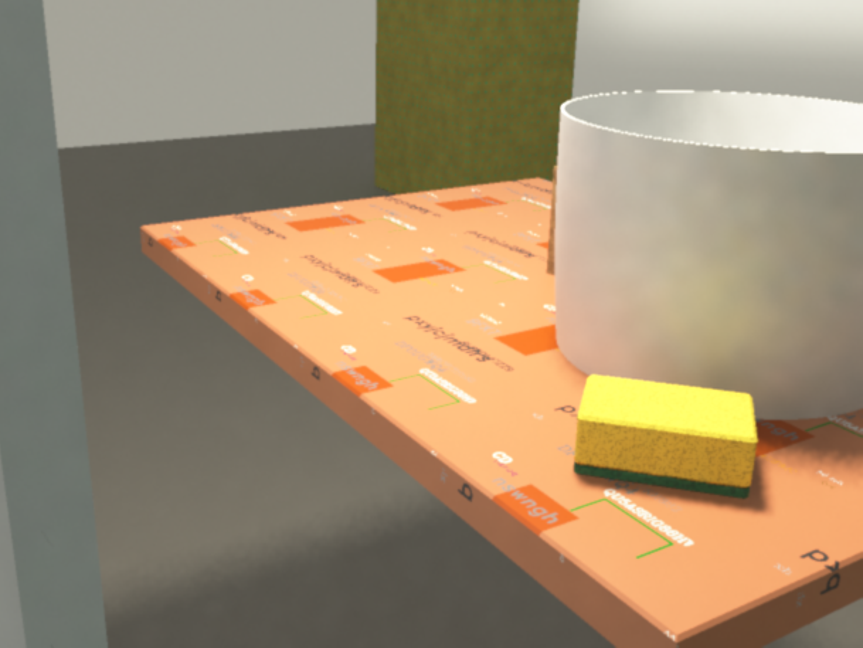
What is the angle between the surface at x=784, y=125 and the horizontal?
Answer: 89°.
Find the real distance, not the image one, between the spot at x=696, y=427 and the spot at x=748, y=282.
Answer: 4.3 in.
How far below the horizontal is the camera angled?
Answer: 21°.
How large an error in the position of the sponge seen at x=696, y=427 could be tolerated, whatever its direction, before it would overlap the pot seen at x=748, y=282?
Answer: 1.6 in.
